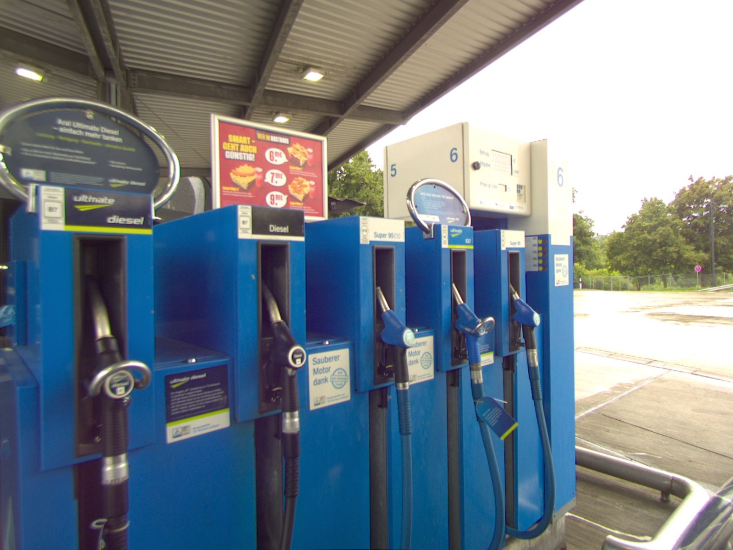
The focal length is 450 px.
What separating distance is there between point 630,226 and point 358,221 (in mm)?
58212

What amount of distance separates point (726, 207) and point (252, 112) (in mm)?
69650

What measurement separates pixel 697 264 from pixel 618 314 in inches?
1651

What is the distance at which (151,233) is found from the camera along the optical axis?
113 centimetres

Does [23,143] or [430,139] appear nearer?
[430,139]

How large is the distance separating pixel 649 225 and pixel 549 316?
4288cm

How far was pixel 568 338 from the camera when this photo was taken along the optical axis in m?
10.2

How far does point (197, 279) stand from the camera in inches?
93.6

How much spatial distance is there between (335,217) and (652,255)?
5800 cm

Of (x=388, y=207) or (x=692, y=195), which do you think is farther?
(x=692, y=195)

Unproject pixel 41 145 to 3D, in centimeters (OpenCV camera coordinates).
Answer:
(-962, -369, 1335)

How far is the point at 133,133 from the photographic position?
1.02m

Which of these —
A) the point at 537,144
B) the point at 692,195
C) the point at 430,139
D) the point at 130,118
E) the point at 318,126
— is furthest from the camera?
the point at 692,195

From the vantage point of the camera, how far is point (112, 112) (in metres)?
1.01

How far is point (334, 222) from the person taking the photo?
1739 mm

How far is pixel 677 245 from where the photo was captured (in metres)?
47.7

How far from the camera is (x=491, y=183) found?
2.07m

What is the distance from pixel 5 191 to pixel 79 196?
0.29 metres

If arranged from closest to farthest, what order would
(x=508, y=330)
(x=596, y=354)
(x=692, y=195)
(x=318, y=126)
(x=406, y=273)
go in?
(x=318, y=126) < (x=406, y=273) < (x=596, y=354) < (x=508, y=330) < (x=692, y=195)

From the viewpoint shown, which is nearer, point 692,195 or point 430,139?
point 430,139

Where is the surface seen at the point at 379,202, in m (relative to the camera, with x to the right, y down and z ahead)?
(0.05, -0.25, 1.62)

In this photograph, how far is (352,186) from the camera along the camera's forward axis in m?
1.56

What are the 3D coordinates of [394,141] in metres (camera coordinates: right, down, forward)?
(0.14, -0.62, 2.21)
